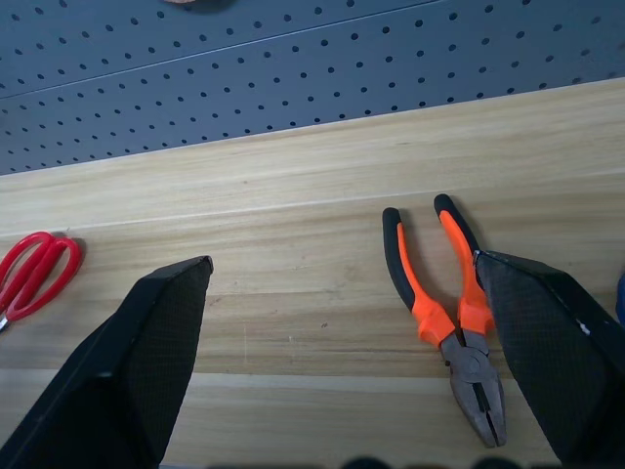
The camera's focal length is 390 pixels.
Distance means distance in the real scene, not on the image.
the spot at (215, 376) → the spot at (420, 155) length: 22.3 cm
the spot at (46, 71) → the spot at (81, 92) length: 3.1 cm
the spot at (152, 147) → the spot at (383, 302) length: 30.1 cm
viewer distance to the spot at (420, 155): 30.7 cm
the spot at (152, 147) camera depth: 40.7 cm
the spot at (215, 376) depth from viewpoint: 24.3 cm
